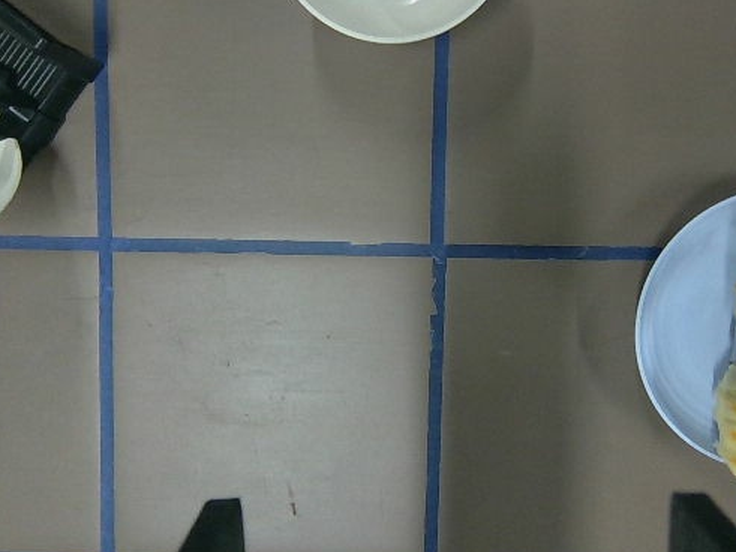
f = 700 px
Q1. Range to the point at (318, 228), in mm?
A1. 503 mm.

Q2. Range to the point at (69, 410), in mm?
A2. 525 mm.

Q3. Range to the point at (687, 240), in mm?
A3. 476 mm.

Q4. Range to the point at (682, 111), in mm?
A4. 482 mm.

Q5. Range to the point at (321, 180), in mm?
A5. 499 mm.

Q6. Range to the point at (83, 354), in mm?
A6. 520 mm.

